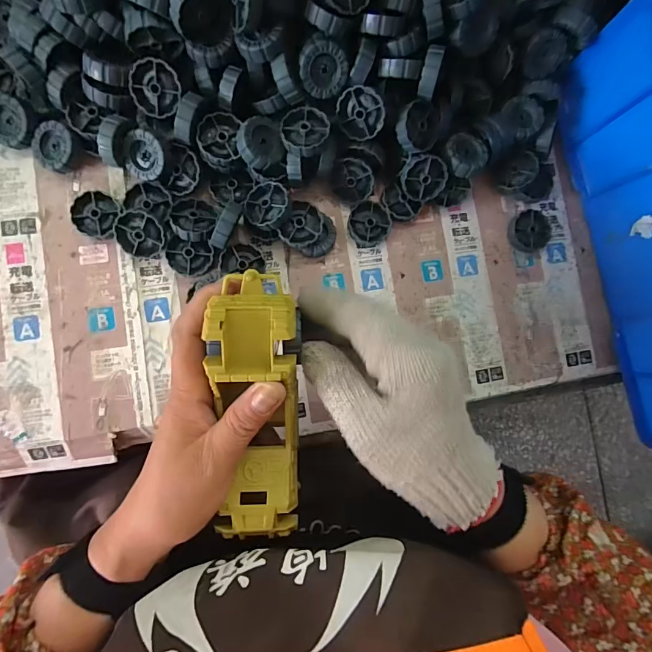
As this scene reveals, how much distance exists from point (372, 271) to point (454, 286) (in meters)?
0.081

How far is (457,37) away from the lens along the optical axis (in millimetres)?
322

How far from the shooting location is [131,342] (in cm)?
33.9

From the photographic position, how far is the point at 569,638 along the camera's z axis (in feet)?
0.809

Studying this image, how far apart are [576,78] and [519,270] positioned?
18.3cm

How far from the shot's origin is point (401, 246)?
1.253 feet

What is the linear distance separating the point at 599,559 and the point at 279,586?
19.4cm

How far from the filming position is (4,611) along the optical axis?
0.233m

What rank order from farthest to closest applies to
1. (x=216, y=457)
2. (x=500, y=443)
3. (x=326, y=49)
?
(x=500, y=443), (x=326, y=49), (x=216, y=457)

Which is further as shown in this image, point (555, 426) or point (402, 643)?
point (555, 426)

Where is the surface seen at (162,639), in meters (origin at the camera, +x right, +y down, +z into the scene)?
(-0.081, 0.156, 0.202)

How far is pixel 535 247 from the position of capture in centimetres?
38.7

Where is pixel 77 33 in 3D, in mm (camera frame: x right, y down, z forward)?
(-185, -217, 301)

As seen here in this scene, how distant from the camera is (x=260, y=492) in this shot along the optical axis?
25.5 centimetres

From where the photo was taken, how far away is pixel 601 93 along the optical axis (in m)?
0.356

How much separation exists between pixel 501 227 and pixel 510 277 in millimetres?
50

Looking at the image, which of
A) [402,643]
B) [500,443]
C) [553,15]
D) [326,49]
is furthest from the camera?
[500,443]

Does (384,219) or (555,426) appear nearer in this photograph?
(384,219)

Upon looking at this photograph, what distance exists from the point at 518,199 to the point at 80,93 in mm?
394

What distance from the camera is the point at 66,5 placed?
0.911ft

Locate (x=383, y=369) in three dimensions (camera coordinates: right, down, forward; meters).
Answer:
(0.032, 0.025, 0.228)

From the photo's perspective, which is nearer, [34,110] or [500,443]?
[34,110]

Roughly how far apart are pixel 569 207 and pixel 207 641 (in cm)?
46.0
